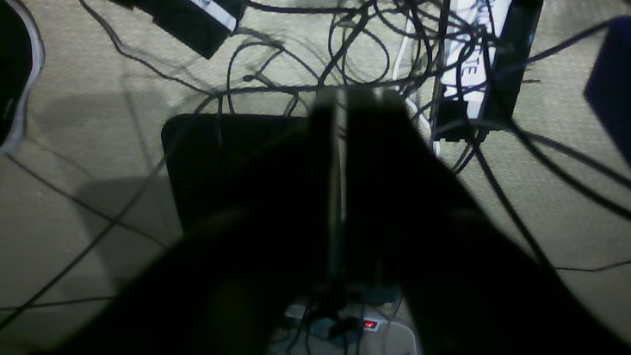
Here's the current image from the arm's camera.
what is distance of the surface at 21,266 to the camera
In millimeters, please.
1120 millimeters.
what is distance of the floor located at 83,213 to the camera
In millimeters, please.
982 millimeters.
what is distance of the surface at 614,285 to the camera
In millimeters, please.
947 millimeters.
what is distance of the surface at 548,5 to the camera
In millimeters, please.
620 millimeters.
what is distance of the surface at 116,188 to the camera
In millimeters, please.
929 millimeters.
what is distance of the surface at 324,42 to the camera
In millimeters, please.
683 millimeters.
